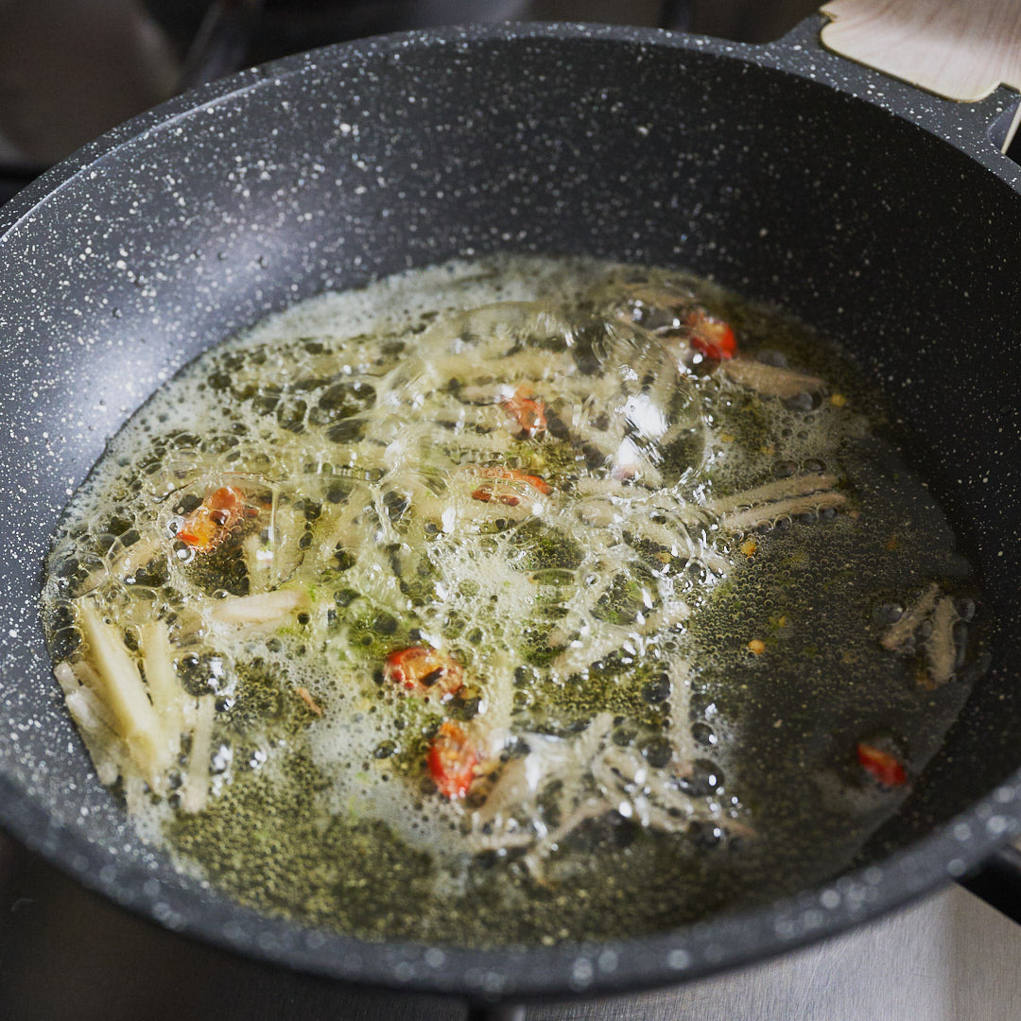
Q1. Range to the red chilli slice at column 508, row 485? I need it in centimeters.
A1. 30.4 centimeters or so.

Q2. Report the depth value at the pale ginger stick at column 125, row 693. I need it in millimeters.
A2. Roughly 278 millimeters from the viewpoint.

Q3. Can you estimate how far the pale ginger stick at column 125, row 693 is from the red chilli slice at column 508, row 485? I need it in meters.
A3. Around 0.084 meters, point to point.

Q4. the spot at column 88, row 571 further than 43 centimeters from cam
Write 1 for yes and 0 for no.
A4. 0

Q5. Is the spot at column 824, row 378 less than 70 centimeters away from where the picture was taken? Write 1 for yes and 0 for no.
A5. 1

